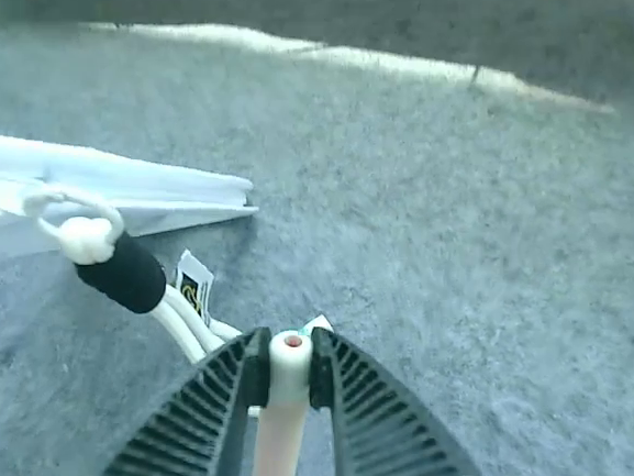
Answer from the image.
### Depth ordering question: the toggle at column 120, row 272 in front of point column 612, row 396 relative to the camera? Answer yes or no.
Yes

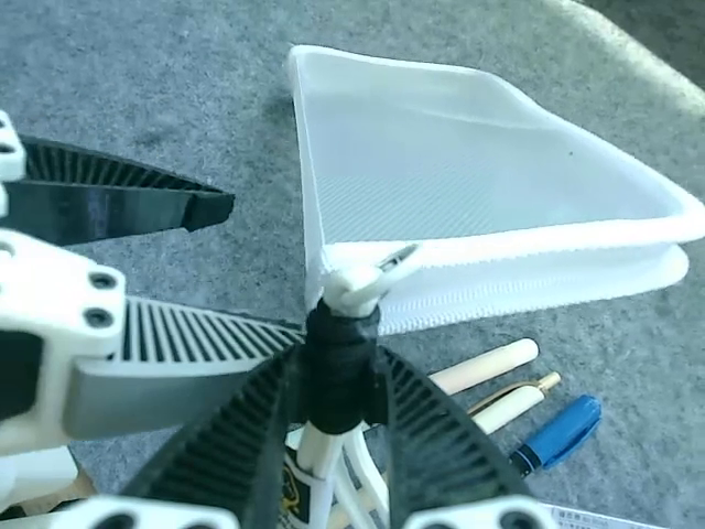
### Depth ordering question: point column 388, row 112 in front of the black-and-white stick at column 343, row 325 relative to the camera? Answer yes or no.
No

